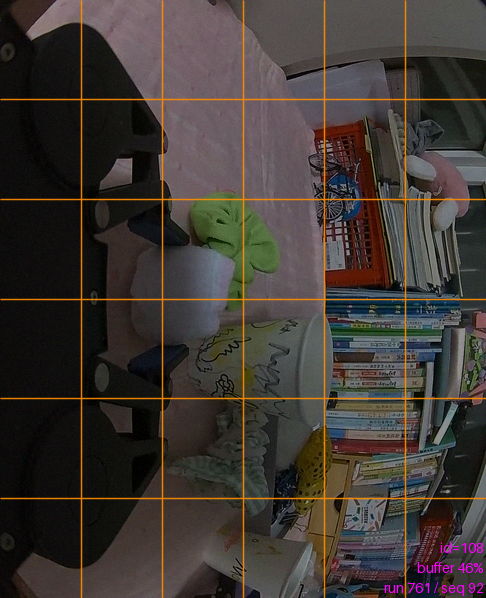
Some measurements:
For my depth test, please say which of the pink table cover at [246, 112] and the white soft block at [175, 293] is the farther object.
The pink table cover.
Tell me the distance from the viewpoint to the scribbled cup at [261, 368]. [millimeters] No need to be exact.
Approx. 162 mm.
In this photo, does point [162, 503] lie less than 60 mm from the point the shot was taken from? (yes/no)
No.
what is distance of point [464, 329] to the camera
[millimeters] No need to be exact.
Approx. 461 mm.
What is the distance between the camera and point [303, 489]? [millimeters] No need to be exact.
Approx. 281 mm.
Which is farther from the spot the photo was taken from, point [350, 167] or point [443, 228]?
Point [350, 167].
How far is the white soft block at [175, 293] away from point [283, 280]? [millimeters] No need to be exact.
Approx. 246 mm.
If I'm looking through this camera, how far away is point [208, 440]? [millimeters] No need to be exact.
Approx. 210 mm.
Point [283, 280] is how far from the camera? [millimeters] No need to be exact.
Approx. 361 mm.
